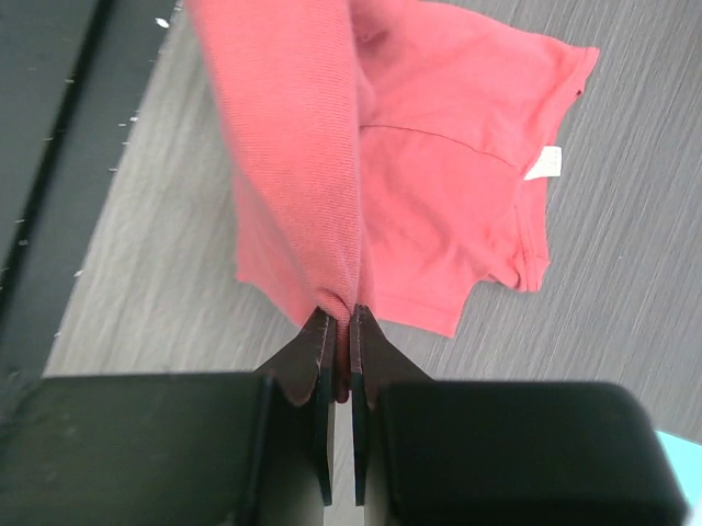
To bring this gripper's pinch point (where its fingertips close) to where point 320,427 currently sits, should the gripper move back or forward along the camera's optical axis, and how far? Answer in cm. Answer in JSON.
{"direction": "back", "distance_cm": 6.2}

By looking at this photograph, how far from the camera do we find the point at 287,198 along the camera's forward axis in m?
0.128

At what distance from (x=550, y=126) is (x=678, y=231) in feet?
0.689

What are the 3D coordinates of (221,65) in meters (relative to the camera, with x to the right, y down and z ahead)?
(-0.039, -0.059, 0.128)

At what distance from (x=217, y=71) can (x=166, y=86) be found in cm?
17.9

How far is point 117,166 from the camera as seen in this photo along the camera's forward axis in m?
0.279

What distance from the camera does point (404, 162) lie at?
1.064ft

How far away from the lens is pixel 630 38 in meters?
0.383

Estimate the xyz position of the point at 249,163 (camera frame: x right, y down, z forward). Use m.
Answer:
(-0.031, -0.030, 0.130)

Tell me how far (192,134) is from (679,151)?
1.488 ft

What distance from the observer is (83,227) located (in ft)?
0.912

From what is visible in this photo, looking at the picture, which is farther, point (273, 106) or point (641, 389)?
point (641, 389)

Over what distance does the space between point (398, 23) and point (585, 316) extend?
1.040 ft

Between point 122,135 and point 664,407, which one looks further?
point 664,407

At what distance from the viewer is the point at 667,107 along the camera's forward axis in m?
0.409

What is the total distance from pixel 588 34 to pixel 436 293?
262 millimetres

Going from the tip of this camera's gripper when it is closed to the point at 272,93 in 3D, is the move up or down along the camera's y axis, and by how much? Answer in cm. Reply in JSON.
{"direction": "up", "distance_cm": 6.8}

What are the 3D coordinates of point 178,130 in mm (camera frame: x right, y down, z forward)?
(-116, -87, 284)

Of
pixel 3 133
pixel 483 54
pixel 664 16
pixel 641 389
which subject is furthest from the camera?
pixel 641 389

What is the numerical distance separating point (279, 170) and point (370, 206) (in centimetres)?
20.2

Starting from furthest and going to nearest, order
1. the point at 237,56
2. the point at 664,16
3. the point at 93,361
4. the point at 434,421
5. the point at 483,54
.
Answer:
1. the point at 664,16
2. the point at 483,54
3. the point at 93,361
4. the point at 237,56
5. the point at 434,421

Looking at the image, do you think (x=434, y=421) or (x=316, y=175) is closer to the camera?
(x=434, y=421)

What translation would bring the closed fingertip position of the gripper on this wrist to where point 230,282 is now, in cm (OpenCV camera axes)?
(-8.5, -0.4, 15.9)

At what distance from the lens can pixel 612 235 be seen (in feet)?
1.353

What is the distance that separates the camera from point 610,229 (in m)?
0.410

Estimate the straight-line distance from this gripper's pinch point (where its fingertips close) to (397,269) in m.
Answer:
0.197

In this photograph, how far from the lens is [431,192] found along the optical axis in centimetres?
33.2
